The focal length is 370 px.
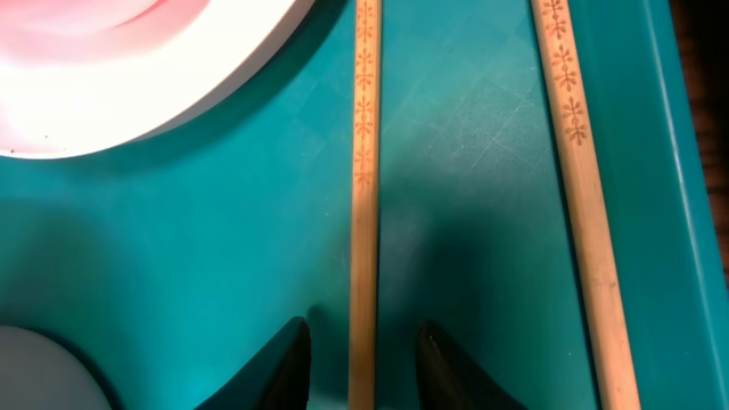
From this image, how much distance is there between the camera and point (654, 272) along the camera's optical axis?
8.4 centimetres

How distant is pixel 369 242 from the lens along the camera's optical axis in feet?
0.334

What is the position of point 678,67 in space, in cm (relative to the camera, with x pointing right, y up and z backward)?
(7.1, 3.1, -8.2)

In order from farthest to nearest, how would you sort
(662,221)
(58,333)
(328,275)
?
(58,333), (328,275), (662,221)

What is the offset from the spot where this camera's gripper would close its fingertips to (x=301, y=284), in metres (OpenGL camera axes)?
(-0.017, 0.011, -0.013)

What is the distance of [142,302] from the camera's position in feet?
0.394

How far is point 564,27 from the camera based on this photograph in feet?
0.303

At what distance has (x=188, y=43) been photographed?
10.3 cm

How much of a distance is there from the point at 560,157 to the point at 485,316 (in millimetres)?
45

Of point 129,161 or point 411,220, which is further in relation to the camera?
point 129,161

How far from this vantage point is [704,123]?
86mm

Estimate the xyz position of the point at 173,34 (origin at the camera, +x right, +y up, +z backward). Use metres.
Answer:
(-0.055, 0.049, -0.107)

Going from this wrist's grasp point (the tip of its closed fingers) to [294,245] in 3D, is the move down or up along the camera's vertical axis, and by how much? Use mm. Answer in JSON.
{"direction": "up", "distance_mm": 22}

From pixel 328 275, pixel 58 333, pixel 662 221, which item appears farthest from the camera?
pixel 58 333

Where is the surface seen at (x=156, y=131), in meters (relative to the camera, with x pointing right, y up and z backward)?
(-0.057, 0.020, -0.103)

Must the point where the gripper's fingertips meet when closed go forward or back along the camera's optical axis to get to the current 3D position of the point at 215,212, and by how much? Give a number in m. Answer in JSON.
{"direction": "forward", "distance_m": 0.020}

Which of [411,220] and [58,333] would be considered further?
[58,333]

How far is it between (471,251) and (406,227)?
1.8 cm

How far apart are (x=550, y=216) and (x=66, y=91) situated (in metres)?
0.146

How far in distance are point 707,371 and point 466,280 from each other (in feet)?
0.171

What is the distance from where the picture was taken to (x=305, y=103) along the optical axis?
11.0 centimetres

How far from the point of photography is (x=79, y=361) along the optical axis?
0.410 ft

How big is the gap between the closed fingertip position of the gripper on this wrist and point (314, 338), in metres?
0.018

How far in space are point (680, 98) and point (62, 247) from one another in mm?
186

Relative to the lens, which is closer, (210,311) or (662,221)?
(662,221)

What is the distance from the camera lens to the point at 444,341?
0.078 metres

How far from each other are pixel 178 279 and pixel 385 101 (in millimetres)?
85
